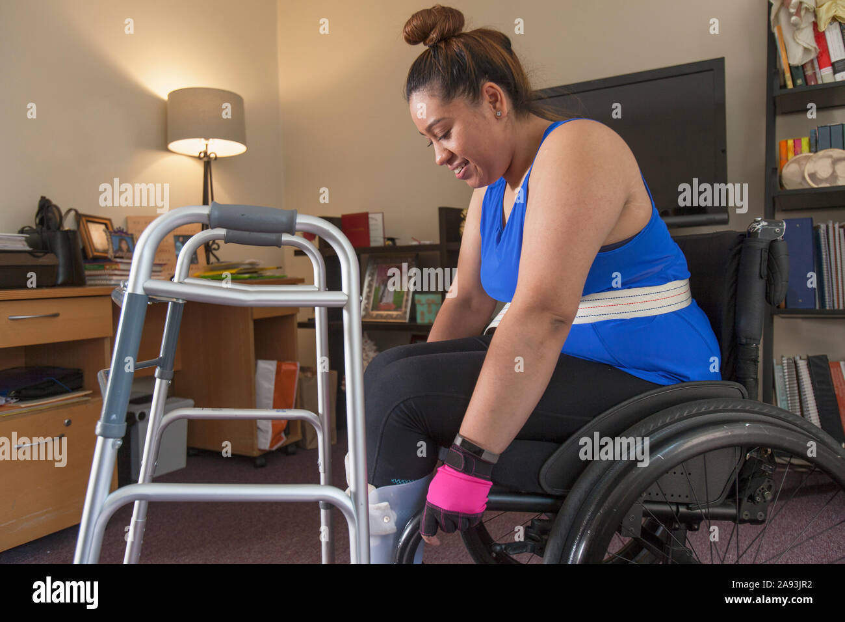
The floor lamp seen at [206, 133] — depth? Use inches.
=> The depth is 115.0 inches.
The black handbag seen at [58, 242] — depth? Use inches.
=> The depth is 89.3 inches.
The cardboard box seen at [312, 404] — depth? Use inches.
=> The depth is 116.5 inches.
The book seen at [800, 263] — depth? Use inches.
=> The depth is 94.9 inches.
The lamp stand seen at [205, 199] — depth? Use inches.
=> The depth is 123.1 inches.
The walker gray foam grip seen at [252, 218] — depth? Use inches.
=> The depth is 47.7 inches.
